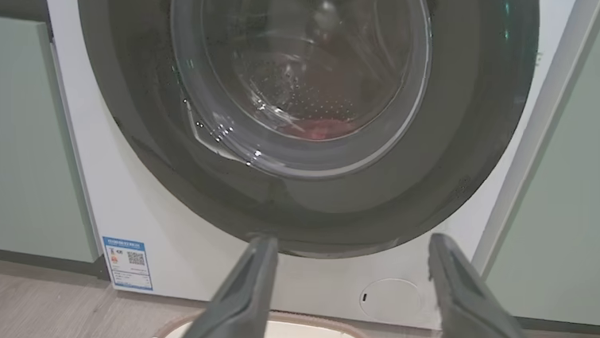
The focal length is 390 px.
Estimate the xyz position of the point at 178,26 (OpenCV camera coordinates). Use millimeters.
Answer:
(-142, -168, 505)

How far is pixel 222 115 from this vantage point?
562mm

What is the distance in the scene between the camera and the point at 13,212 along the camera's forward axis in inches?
26.78

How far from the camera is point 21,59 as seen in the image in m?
0.547

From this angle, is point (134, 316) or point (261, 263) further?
point (134, 316)

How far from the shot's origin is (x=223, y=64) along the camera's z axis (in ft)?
1.755

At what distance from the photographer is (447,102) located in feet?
1.378

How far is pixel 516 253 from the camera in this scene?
57.6 centimetres

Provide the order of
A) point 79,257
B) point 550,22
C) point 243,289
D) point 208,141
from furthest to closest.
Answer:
point 79,257 > point 208,141 > point 550,22 > point 243,289

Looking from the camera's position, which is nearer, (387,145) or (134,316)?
(387,145)

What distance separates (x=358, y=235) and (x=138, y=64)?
0.336 metres

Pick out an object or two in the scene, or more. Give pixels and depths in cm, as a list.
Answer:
- clothes (319, 127): 55.1 cm

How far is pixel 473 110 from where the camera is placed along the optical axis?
1.312 feet

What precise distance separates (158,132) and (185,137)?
0.107ft

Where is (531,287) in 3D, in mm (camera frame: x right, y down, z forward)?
(394, 202, 606)

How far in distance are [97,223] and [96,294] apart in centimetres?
19.4

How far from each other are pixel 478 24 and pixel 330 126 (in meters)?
0.235

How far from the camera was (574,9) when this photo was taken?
41.0cm
